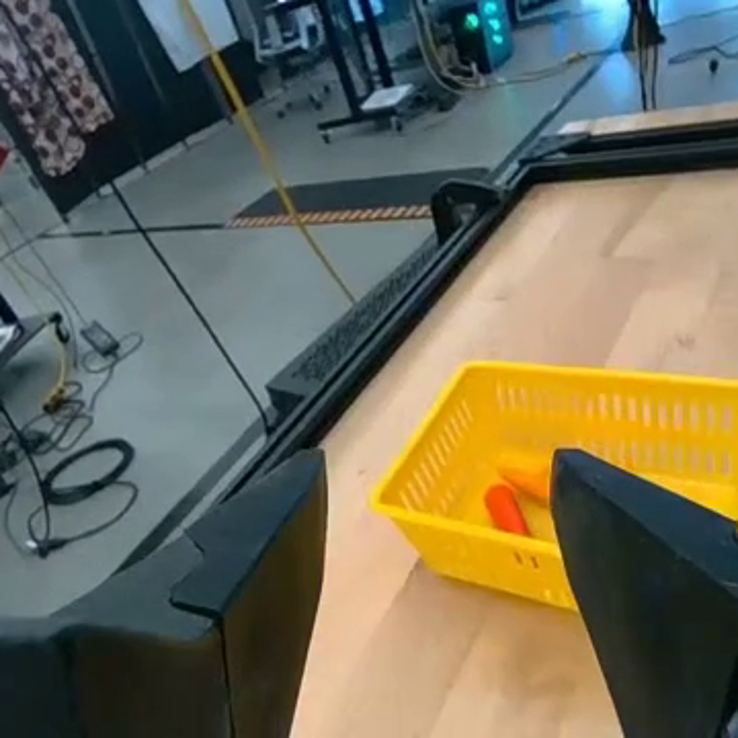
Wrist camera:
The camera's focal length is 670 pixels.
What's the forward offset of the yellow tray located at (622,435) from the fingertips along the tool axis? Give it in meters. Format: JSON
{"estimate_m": 0.205}
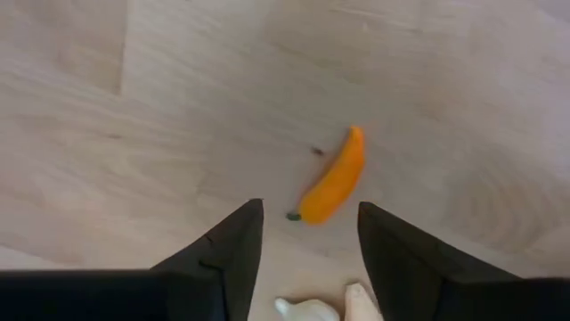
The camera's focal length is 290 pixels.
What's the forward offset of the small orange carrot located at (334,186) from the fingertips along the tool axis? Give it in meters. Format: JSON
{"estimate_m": 0.022}
